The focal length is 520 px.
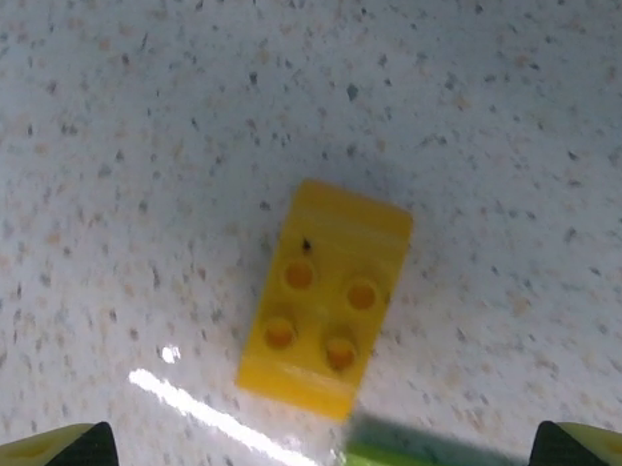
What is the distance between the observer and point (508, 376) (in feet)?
0.486

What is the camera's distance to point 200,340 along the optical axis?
15.2 centimetres

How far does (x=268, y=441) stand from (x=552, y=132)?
12.0 centimetres

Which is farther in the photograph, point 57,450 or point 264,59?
point 264,59

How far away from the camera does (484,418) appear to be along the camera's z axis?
0.149 m

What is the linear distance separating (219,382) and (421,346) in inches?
2.37

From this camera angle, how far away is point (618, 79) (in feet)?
0.467

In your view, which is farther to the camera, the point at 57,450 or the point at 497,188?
the point at 497,188

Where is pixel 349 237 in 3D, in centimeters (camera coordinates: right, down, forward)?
(1.0, 0.1, 13.1)

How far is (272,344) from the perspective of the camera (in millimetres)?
130

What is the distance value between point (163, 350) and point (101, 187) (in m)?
0.051

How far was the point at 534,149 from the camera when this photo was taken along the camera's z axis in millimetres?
145

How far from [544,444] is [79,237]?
0.131 meters

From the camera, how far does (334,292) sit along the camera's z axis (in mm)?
129

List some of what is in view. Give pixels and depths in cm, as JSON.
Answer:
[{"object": "yellow lego", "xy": [326, 296], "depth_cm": 12.9}]

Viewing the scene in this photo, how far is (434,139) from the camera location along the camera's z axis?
0.479 feet

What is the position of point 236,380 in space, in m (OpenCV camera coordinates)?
(-0.020, 0.039, 0.137)
